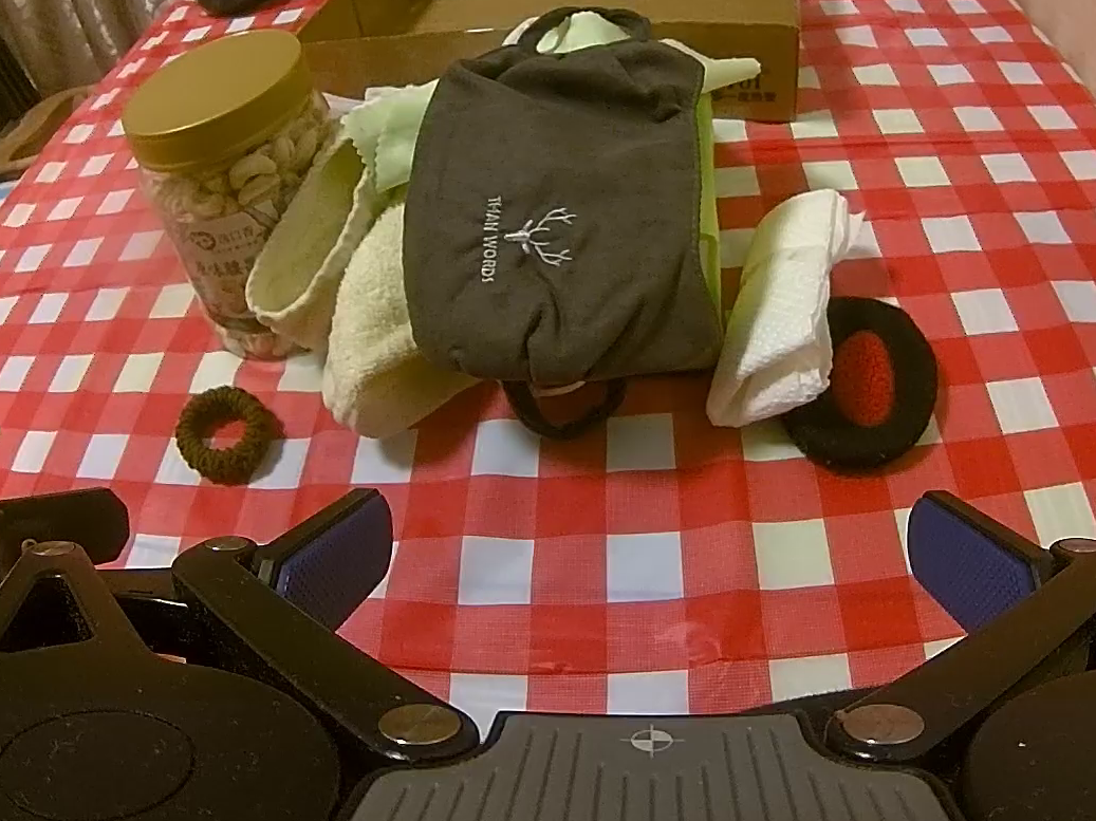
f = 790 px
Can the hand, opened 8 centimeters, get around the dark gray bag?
nope
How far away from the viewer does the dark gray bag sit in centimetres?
~27.2 centimeters
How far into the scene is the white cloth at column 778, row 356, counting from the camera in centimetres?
~28.3 centimeters
